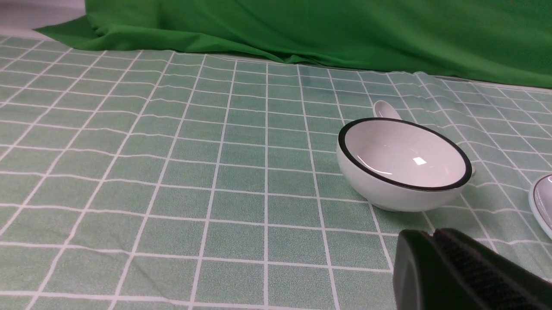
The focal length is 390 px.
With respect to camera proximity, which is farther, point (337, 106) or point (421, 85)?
point (421, 85)

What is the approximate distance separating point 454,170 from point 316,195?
120 mm

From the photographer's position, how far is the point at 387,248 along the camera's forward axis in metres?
0.315

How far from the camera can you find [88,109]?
1.411 ft

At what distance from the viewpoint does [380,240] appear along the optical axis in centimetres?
32.1

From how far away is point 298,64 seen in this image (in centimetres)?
61.1

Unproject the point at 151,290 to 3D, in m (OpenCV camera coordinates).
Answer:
(-0.083, 0.086, 0.257)

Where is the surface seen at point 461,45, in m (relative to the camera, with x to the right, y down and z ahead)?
(0.292, -0.182, 0.623)

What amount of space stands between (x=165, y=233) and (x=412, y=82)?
17.93 inches

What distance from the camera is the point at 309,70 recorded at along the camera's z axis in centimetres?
59.7

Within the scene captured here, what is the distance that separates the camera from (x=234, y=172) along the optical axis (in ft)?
1.221

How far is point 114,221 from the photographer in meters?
0.302

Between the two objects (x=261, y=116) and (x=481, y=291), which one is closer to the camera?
(x=481, y=291)

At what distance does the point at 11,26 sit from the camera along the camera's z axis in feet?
1.928

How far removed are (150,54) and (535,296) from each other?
1.875 feet

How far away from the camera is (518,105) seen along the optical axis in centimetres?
58.5

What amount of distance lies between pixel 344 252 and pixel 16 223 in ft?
0.812

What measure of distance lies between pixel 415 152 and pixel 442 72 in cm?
32.7

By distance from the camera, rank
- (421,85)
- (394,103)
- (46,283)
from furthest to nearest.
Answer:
(421,85), (394,103), (46,283)

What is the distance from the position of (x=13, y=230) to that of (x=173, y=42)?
37.6 cm

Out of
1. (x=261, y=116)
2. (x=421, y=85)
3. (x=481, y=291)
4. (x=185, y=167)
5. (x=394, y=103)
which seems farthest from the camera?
(x=421, y=85)

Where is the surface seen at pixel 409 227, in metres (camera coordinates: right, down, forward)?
(0.115, 0.059, 0.339)

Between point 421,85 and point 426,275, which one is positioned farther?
point 421,85
